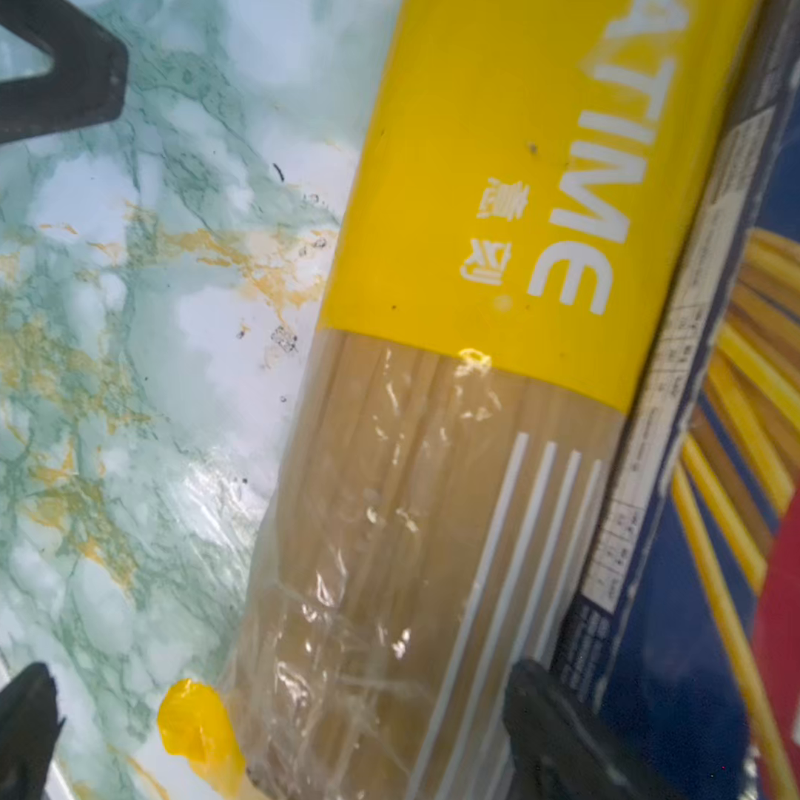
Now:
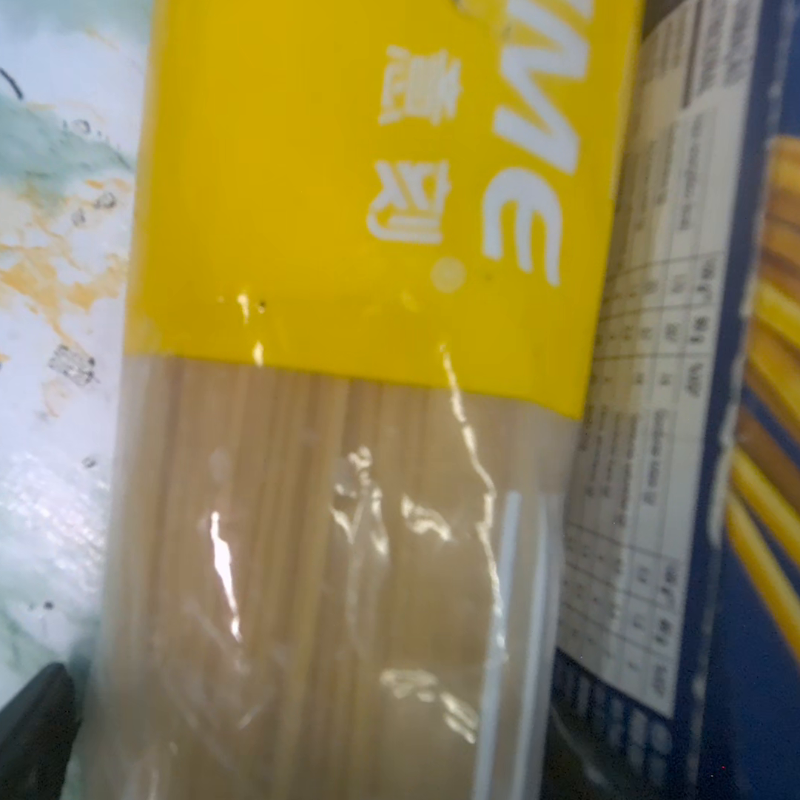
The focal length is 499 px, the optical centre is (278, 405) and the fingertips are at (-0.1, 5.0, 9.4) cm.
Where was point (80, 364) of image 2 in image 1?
[288, 339]
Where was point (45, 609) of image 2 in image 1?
[242, 482]
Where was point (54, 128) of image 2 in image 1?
[298, 198]
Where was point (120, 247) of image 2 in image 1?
[323, 271]
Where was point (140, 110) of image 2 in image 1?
[348, 194]
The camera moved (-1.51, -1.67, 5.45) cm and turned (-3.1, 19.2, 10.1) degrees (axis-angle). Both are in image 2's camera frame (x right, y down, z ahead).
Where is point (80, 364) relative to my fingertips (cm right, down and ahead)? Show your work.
Match in image 1: (288, 339)
Lens distortion: small, but non-square pixels can throw off triangulation
Depth by eye ≈ 9.8 cm
Right of the camera = (x - centre x) · depth / focal length = (80 - 278) · 9.8 / 499 = -3.9 cm
Down from the camera = (y - centre y) · depth / focal length = (364 - 405) · 9.8 / 499 = -0.8 cm
Offset = (right, down, depth) - fingertips = (-3.9, -0.8, 9.8) - (-0.1, 5.0, 9.4) = (-3.8, -5.8, 0.4) cm
Between the fingers? no
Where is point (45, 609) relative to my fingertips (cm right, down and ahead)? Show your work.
Match in image 1: (242, 482)
Lens distortion: small
With the camera's turn undone = (242, 482) rotated by (3.1, -19.2, -10.1) degrees = (78, 481)
Parallax in y = 481 - 609 = -128 px
Pixels from centre = 481 - 405 = 76 px
Depth = (focal length · move down - pixels from centre · move ahead) / parallax = (499 · (-1.67) - 76 · 5.45) / (-128) = (-833.33 - 414.2) / (-128) = -1247.53 / (-128) = 9.7 cm
Right of the camera ≈ -4.6 cm
Down from the camera ≈ 3.8 cm
Offset = (right, down, depth) - fingertips = (-4.6, 3.8, 9.7) - (-0.1, 5.0, 9.4) = (-4.5, -1.2, 0.3) cm
Between the fingers? maybe
